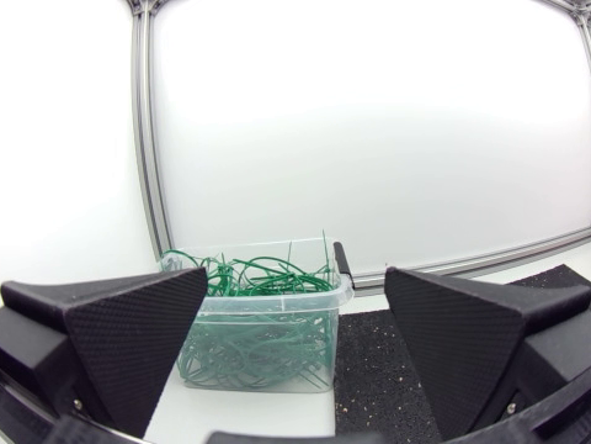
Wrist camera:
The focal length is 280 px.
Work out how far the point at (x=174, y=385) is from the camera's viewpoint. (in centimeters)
35.3 centimeters.
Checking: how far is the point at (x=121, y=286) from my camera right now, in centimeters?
6.2 centimeters.
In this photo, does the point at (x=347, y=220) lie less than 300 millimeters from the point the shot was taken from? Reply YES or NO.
NO.
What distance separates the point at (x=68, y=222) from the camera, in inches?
13.4 inches.
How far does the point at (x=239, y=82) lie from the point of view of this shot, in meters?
0.530 meters.
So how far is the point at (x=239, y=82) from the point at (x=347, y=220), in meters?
0.376 meters.
